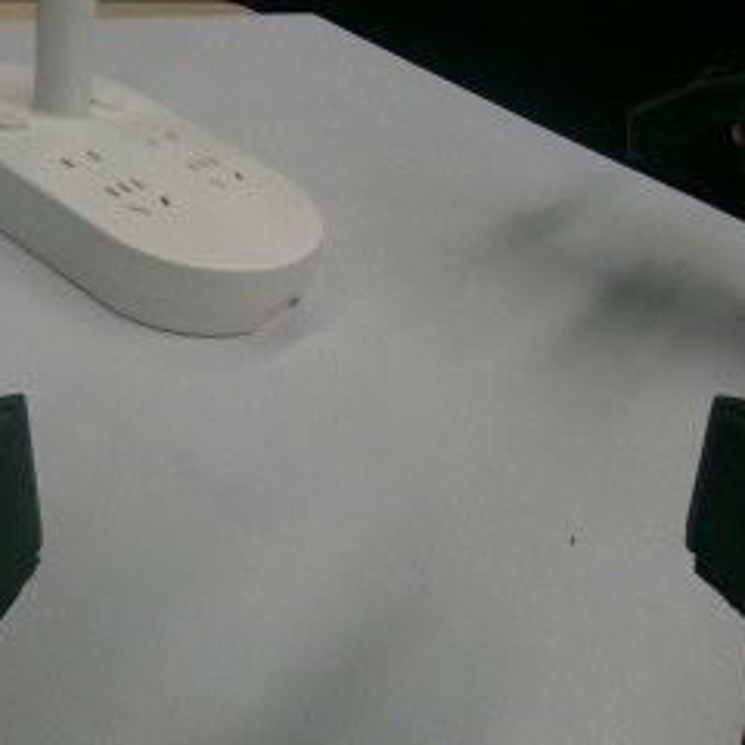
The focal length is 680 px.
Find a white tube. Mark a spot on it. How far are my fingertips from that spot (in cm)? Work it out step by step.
Where the fingertips would meet: at (358, 417), depth ≈ 11.4 cm
White tube: at (66, 91), depth ≈ 27.0 cm
Ahead = object depth - fingertip depth = 27.0 - 11.4 = 15.6 cm
Right of the fingertips ≈ -10.4 cm
Down from the fingertips ≈ -12.1 cm
Straight-line distance = sqrt(ahead^2 + right^2 + down^2) = sqrt(15.6^2 + (-10.4)^2 + (-12.1)^2) = 22.3 cm
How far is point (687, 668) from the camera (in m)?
0.194
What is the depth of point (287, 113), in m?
0.436
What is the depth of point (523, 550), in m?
0.211
